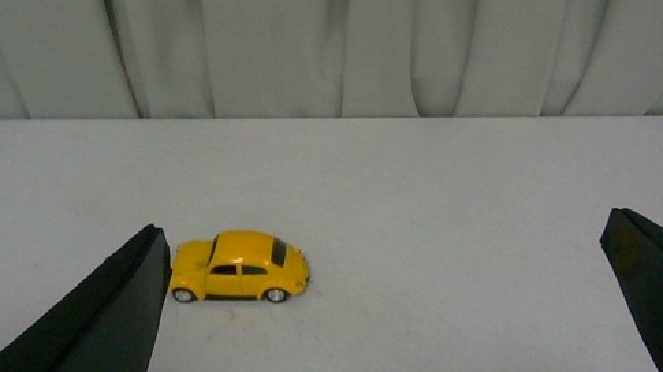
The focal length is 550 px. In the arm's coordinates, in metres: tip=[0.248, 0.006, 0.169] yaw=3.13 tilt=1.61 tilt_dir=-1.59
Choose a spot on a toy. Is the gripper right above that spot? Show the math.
Toy: at (244, 263)
Where the gripper would land: below the picture
Error right in the picture ~ -0.062 m
Error up in the picture ~ 0.199 m
Picture right, in the arm's axes = (cos(yaw), sin(yaw)) = (cos(3.13), sin(3.13)) = (-1.000, 0.012)
Picture up, in the arm's axes = (-sin(yaw), cos(yaw)) = (-0.012, -1.000)
Move = error right * picture right + error up * picture up = -0.062 * (-1.000, 0.012) + 0.199 * (-0.012, -1.000) = (0.060, -0.200) m
Goal = tip + move = (0.248, 0.006) + (0.060, -0.200) = (0.308, -0.194) m
Length of the move = sqrt(0.060**2 + (-0.200)**2) = 0.209 m
Lined up (within 0.02 m)? 0.209 >= 0.02, so no
